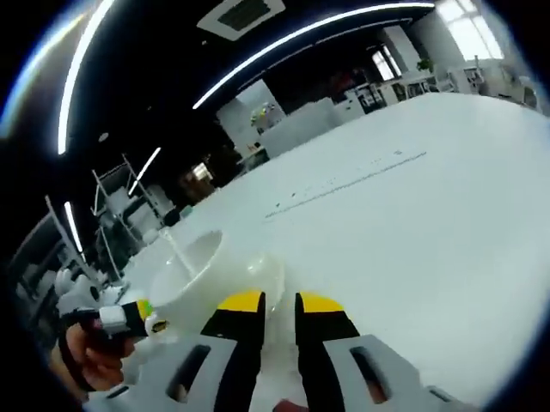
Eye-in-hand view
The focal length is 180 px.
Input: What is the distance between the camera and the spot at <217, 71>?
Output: 2.64m
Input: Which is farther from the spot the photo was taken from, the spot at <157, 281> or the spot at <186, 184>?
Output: the spot at <186, 184>
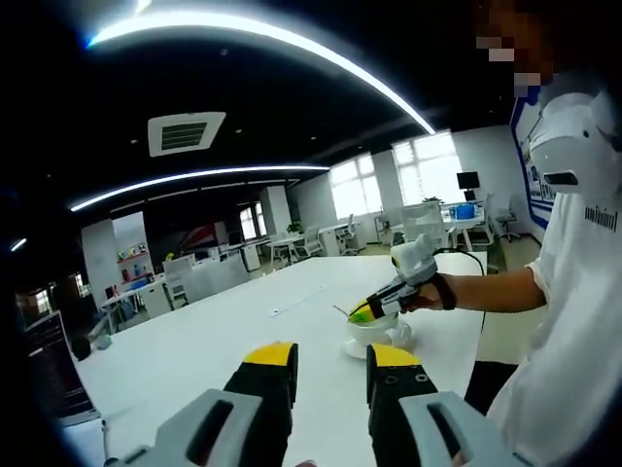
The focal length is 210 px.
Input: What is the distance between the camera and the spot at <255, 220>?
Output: 6.00m
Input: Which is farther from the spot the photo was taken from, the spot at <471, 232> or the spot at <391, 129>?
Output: the spot at <391, 129>
